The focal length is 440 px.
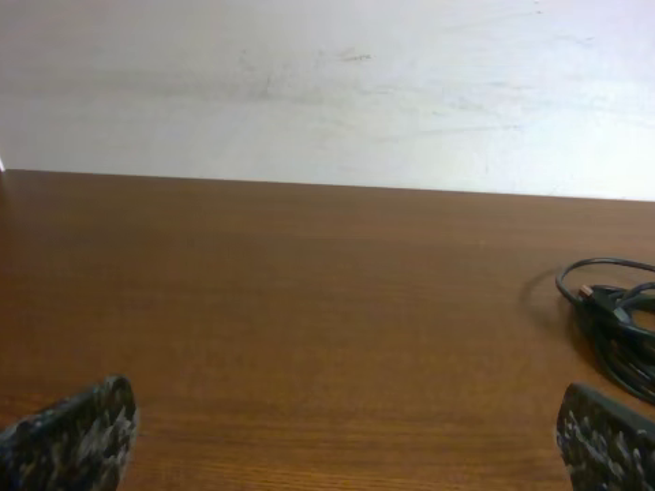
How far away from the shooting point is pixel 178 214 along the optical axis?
21.71 inches

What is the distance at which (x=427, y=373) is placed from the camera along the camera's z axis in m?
0.326

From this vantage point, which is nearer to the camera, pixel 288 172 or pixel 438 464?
pixel 438 464

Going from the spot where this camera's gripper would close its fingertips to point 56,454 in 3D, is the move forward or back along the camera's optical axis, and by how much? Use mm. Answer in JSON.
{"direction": "back", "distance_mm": 23}

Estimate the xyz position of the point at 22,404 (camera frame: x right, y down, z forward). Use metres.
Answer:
(-0.204, 0.107, 0.307)

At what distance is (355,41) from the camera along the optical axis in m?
0.536

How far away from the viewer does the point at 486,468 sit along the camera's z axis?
258mm

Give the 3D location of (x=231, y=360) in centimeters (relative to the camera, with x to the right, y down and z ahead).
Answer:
(-7.2, 8.7, 33.9)

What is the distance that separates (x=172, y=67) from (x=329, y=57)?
20.3 cm

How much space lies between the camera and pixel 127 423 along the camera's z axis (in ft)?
0.310

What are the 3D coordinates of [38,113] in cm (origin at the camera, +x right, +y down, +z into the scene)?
(-39.8, -18.2, 63.5)

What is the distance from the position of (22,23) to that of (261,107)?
1.023 feet

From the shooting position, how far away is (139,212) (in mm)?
559

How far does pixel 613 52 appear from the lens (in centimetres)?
50.2

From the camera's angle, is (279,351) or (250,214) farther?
(250,214)

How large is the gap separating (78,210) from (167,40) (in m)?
0.238

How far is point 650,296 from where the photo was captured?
0.376m

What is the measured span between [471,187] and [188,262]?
1.265ft

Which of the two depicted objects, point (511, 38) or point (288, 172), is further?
point (288, 172)

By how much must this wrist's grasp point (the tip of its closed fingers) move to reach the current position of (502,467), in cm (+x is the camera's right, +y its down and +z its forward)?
(10.0, 10.0, 16.3)

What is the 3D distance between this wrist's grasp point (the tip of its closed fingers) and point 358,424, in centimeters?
21.1

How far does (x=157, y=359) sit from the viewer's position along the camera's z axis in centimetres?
34.1

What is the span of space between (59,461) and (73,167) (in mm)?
697

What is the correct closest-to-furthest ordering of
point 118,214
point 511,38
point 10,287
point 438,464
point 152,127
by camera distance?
1. point 438,464
2. point 10,287
3. point 511,38
4. point 118,214
5. point 152,127

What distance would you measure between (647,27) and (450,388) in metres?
0.484

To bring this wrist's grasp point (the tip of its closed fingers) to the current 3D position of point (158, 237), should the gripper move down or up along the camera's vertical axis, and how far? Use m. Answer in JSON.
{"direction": "up", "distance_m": 0.042}

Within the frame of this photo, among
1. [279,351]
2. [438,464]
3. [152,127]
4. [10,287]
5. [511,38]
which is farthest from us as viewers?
[152,127]
